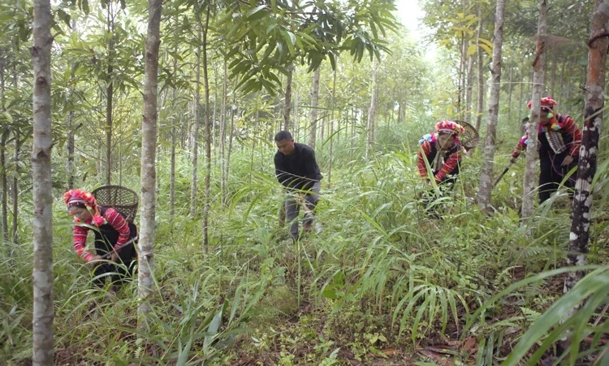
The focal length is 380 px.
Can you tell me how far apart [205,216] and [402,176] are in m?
1.67

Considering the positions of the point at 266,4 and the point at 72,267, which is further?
the point at 72,267

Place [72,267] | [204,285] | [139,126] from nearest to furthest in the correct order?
[204,285]
[72,267]
[139,126]

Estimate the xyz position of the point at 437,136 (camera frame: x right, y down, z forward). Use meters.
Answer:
(1.35, -0.47, 3.88)

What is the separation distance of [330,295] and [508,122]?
10.3 metres

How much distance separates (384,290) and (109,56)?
304cm

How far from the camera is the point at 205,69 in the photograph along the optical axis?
2.95 meters

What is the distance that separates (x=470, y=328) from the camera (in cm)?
221

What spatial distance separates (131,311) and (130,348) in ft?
1.47

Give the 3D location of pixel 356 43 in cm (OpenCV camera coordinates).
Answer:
(39, -107, 292)

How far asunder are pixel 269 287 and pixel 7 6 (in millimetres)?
2608

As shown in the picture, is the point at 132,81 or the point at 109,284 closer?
the point at 109,284

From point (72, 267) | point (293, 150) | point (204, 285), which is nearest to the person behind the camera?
point (204, 285)

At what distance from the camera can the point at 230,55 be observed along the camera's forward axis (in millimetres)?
2775

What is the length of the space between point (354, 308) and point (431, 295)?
0.52 metres

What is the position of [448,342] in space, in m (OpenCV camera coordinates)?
(0.82, 0.91, 2.17)

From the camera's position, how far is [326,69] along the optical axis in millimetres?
8492

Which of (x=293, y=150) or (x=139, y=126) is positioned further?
(x=139, y=126)

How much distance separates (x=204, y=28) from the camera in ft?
10.4

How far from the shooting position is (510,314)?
7.29ft

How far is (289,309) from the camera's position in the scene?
105 inches

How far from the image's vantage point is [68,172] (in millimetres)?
4859

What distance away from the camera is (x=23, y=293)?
305cm
